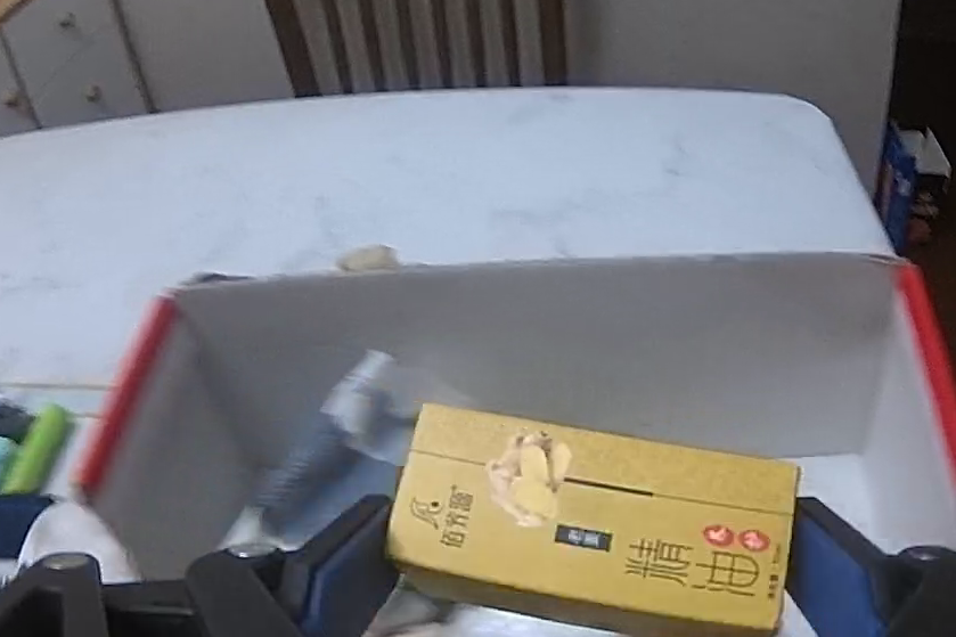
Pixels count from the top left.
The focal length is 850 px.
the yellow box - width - 1.2 inches
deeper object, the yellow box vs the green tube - the green tube
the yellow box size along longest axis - 2.5 inches
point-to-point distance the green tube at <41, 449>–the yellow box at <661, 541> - 15.0 inches
